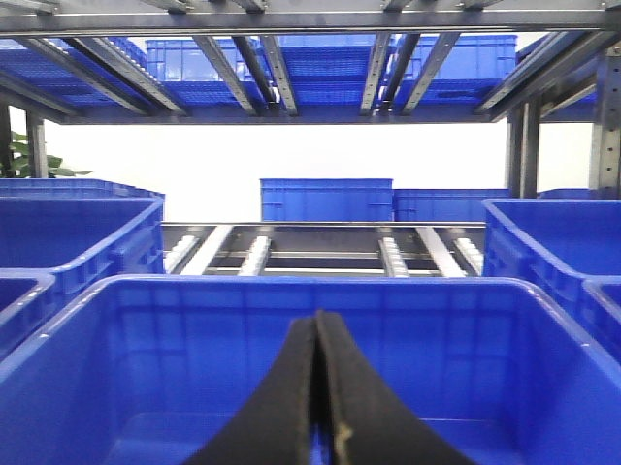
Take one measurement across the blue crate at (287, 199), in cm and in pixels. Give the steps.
Real span ≈ 36.2 cm
Edge pixels: (262, 199), (391, 200)
Span in pixels = √((391 − 262)² + (200 − 199)²) = 129 px
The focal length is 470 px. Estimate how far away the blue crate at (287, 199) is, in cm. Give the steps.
Distance = focal length × real span ÷ span in pixels = 470 × 36.2 ÷ 129 = 131.9 cm
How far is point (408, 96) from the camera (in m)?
1.56
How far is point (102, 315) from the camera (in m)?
0.45
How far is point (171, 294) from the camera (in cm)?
46.9
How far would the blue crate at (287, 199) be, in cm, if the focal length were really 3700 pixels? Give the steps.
Distance = focal length × real span ÷ span in pixels = 3700 × 36.2 ÷ 129 = 1038.3 cm
